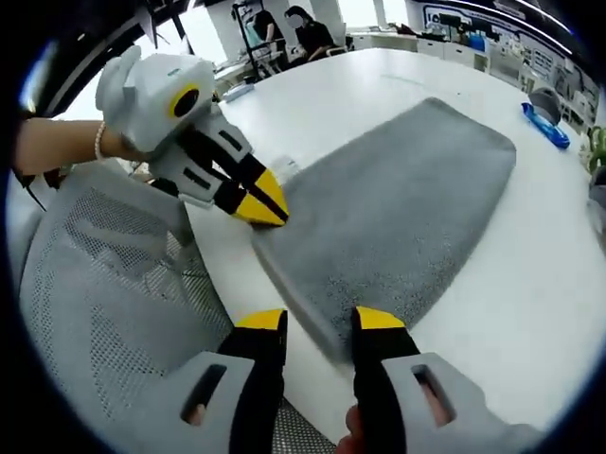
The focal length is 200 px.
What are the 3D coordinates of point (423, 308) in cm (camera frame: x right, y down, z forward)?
(8.1, 6.5, 12.1)

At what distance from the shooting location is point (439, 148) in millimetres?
204

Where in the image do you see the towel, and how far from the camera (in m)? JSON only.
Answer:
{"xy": [398, 217], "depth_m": 0.167}

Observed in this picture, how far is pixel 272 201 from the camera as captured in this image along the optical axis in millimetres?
182

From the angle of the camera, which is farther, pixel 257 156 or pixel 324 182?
pixel 257 156

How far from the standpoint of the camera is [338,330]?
0.423ft

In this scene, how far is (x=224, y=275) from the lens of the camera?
179 mm

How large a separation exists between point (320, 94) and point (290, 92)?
0.364 feet

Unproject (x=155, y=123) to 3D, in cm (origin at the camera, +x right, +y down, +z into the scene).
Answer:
(-10.0, -6.3, 8.7)

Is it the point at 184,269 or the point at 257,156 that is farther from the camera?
the point at 257,156

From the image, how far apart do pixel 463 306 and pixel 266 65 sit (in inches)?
100.49

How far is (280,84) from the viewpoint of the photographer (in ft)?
1.753

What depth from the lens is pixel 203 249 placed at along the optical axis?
0.205 m

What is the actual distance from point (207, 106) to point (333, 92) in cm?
34.7

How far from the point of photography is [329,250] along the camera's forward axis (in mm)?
165

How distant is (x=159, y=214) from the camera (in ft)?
0.754

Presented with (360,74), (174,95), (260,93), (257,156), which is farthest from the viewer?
(260,93)

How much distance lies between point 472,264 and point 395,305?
0.264 ft
